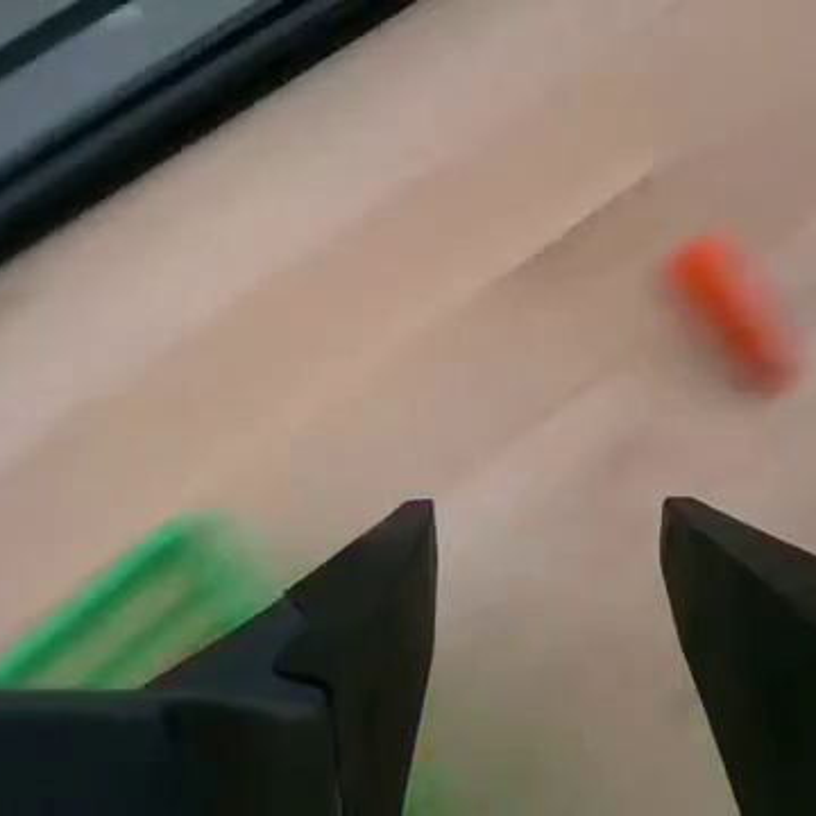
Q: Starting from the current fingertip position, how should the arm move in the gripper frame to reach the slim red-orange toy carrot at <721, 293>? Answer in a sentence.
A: In the end effector's own frame, reaching the slim red-orange toy carrot at <721, 293> takes a move of 0.066 metres to the right, 0.013 metres up and 0.134 metres forward.
